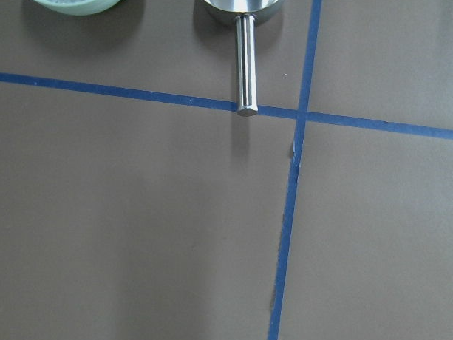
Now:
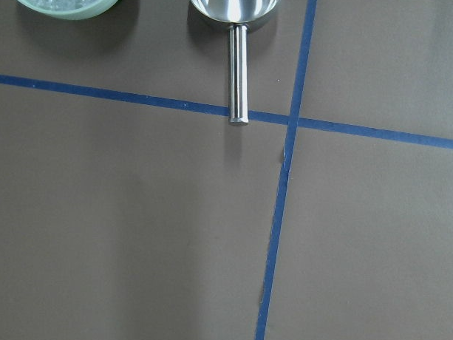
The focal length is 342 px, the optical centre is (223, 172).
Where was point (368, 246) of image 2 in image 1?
[385, 245]
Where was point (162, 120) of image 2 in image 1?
[167, 115]
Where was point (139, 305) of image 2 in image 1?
[141, 313]
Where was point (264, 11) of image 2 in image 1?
[272, 1]
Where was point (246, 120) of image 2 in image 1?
[255, 108]
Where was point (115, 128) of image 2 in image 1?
[118, 125]
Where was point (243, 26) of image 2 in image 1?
[250, 17]
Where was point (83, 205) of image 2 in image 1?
[83, 204]
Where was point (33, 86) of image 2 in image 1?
[35, 82]
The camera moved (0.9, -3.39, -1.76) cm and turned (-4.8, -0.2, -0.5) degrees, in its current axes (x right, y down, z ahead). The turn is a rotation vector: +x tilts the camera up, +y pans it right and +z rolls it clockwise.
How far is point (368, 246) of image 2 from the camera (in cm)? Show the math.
Same point in image 1: (385, 245)
Lens distortion: small
With the camera's turn undone = (385, 245) rotated by (4.8, 0.2, 0.5) degrees = (384, 217)
Parallax in y = 217 − 246 = -29 px
Pixels from centre = 217 − 172 = 45 px
Depth = (focal length × move down − pixels from centre × move ahead) / parallax = (342 × (-3.39) − 45 × (-1.76)) / (-29) = (-1159.38 − (-79.2)) / (-29) = -1080.18 / (-29) = 37.2 cm
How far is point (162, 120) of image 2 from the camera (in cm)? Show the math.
Same point in image 1: (167, 115)
Lens distortion: small
With the camera's turn undone = (167, 115) rotated by (4.8, 0.2, 0.5) degrees = (168, 85)
Parallax in y = 85 − 120 = -35 px
Pixels from centre = 85 − 172 = -87 px
Depth = (focal length × move down − pixels from centre × move ahead) / parallax = (342 × (-3.39) − (-87) × (-1.76)) / (-35) = (-1159.38 − 153.12) / (-35) = -1312.5 / (-35) = 37.5 cm
